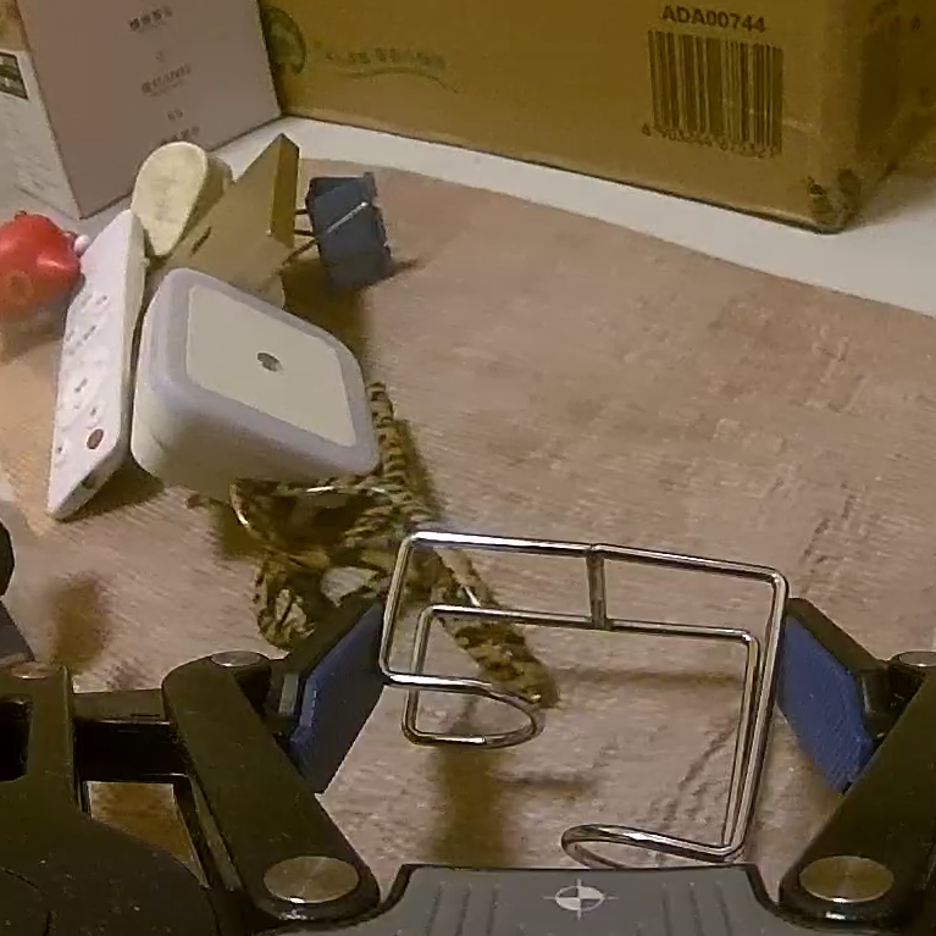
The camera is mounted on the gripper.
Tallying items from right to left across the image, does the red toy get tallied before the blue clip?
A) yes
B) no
B
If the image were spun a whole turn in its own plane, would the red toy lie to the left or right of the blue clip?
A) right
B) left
B
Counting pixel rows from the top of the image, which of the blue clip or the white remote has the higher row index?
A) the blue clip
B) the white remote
B
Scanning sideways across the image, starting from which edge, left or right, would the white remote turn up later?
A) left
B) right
B
